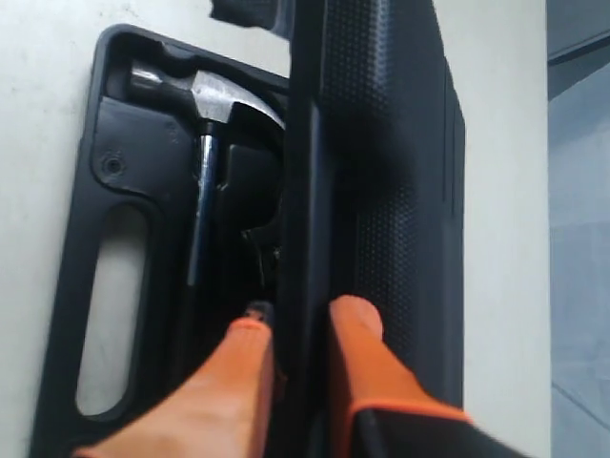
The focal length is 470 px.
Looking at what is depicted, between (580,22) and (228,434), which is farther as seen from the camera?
(580,22)

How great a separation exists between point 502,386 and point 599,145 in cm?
32.4

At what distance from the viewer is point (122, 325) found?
0.792 feet

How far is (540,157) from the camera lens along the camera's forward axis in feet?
1.62

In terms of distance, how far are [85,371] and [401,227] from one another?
0.578ft

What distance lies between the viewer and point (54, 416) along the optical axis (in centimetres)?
21.3

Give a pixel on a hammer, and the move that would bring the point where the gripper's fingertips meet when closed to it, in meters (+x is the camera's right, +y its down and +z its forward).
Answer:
(209, 95), offset (-0.055, -0.099, 0.159)

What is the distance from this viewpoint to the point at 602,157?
54.7cm

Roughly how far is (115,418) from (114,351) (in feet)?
0.10

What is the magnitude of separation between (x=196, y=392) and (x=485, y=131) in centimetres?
43.0

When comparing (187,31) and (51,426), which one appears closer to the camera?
(51,426)

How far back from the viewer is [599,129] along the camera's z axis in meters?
0.56

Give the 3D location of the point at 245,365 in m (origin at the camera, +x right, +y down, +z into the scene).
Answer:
(-0.010, 0.028, 0.085)

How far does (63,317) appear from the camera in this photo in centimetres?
21.9

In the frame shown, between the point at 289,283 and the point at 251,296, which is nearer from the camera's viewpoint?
the point at 289,283

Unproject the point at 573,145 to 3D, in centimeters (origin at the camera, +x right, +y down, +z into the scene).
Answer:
(33.2, -7.8, 58.3)

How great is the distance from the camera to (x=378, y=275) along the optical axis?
0.459 feet

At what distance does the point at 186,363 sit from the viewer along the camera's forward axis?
24.2 cm
